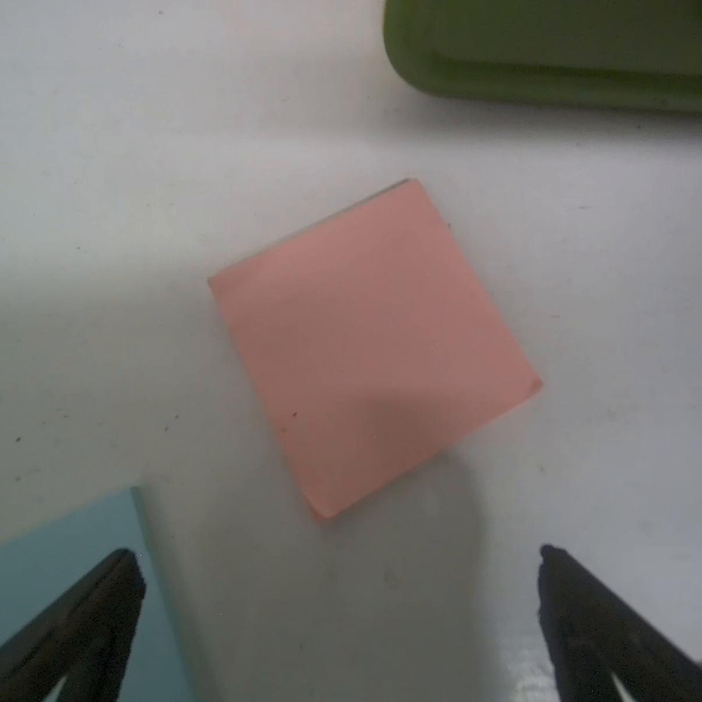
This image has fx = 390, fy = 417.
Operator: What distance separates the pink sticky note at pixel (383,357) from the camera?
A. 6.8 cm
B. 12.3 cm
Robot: B.
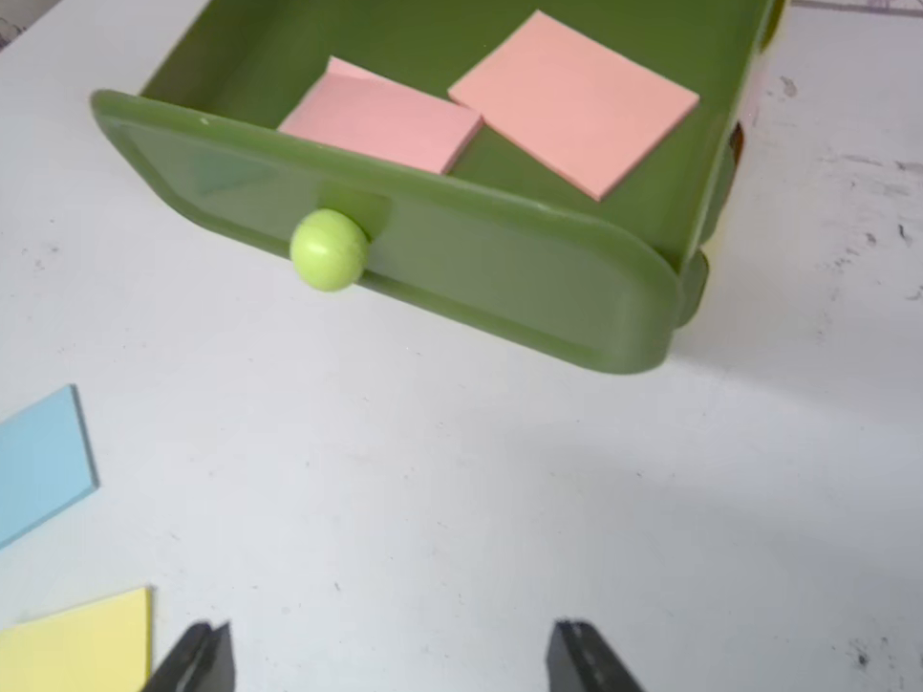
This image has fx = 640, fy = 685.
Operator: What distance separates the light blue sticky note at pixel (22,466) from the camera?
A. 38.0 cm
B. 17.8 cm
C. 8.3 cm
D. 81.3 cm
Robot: A.
